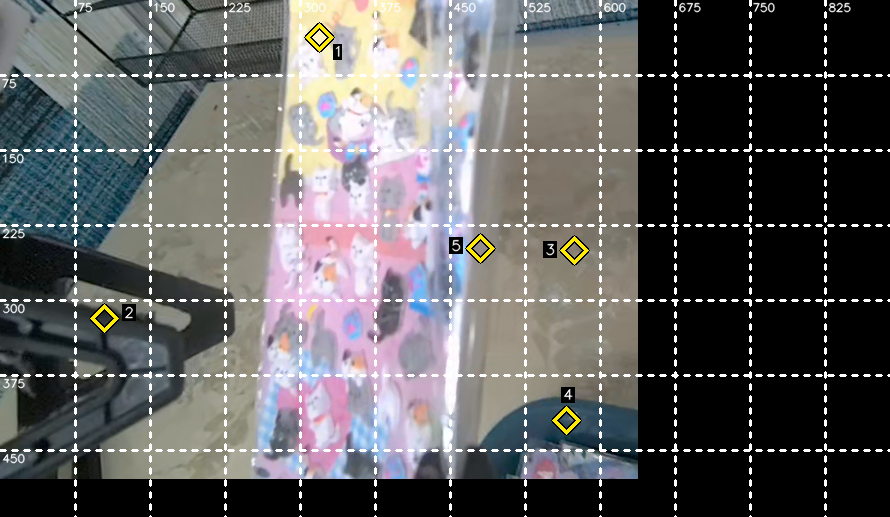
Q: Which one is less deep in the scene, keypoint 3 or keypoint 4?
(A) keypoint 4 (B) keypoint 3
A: A
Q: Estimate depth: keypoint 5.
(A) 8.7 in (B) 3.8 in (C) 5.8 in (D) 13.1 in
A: B
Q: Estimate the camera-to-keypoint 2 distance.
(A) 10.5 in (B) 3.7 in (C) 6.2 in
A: C
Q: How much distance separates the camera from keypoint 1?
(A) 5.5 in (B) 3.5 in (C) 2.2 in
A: A
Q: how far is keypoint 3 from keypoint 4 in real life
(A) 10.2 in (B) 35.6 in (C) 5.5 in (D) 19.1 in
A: C
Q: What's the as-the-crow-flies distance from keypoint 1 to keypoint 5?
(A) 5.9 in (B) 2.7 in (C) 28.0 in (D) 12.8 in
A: B
